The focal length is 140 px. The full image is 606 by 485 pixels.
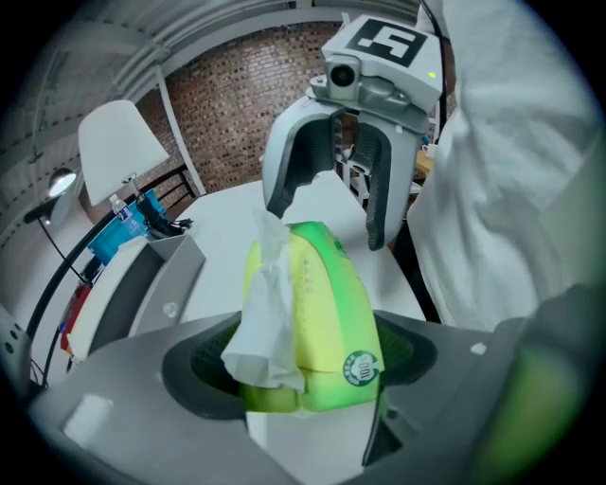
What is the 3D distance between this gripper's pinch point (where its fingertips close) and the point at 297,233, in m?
0.062

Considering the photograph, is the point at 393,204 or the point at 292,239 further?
the point at 292,239

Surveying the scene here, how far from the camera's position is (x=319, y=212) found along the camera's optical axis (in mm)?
279

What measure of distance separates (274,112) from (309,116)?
6.859 ft

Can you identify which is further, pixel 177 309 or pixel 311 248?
pixel 177 309

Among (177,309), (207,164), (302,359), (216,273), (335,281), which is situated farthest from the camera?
(207,164)

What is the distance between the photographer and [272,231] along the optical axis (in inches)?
4.19

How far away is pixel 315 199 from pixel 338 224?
111 mm

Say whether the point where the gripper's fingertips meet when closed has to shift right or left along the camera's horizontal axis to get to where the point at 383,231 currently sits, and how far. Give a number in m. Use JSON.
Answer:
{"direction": "right", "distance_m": 0.040}

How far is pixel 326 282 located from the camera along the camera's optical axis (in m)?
0.094

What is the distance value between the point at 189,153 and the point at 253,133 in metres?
1.088

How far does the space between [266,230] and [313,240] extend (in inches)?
1.48

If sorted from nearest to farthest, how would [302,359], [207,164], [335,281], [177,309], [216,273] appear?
[302,359], [335,281], [177,309], [216,273], [207,164]

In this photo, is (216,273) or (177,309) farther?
(216,273)

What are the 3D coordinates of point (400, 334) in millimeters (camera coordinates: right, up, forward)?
(54, -52, 62)

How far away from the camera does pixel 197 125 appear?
1412 millimetres

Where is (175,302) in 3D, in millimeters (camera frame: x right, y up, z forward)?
(-174, -84, 148)

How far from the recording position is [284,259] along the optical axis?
0.104 meters

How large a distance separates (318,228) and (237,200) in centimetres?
39.1

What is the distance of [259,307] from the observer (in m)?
0.070

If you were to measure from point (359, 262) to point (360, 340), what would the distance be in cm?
12.0

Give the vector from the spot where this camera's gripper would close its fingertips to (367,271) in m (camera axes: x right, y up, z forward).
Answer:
(0.072, 0.017, 0.055)

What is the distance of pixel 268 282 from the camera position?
0.085 metres

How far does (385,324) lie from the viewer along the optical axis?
0.074 metres

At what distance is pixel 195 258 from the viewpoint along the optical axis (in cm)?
20.7

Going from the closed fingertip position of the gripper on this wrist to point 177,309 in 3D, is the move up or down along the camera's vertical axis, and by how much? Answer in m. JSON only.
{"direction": "down", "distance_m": 0.036}

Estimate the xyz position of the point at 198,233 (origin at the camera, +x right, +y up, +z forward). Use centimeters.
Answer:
(-26.5, 2.1, 31.4)
